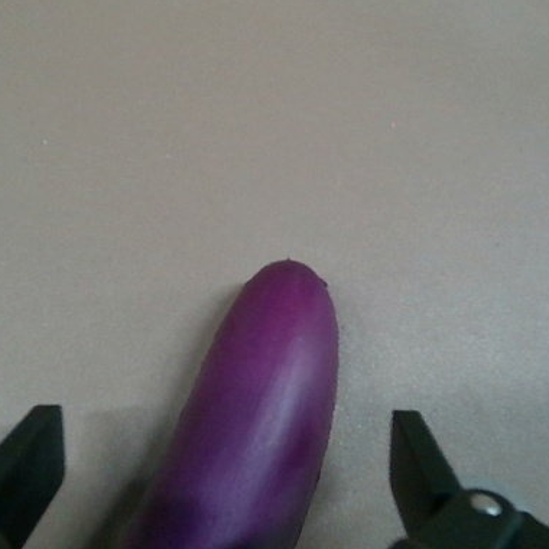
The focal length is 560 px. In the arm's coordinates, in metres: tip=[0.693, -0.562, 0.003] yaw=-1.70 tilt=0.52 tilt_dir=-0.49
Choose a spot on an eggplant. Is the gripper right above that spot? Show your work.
Eggplant: at (266, 415)
Where the gripper would land: (228, 443)
Error right in the image ≈ 0.004 m
Error up in the image ≈ 0.005 m
Image right, in the arm's axes = (cos(yaw), sin(yaw)) = (cos(-1.70), sin(-1.70)) = (-0.129, -0.992)
Image up, in the arm's axes = (-sin(yaw), cos(yaw)) = (0.992, -0.129)
Move = error right * image right + error up * image up = 0.004 * (-0.129, -0.992) + 0.005 * (0.992, -0.129) = (0.004, -0.005) m
New position = tip + move = (0.693, -0.562) + (0.004, -0.005) = (0.697, -0.567) m
Length of the move = sqrt(0.004^2 + (-0.005)^2) = 0.006 m
Lined up (within 0.02 m)? 0.006 < 0.02, so yes
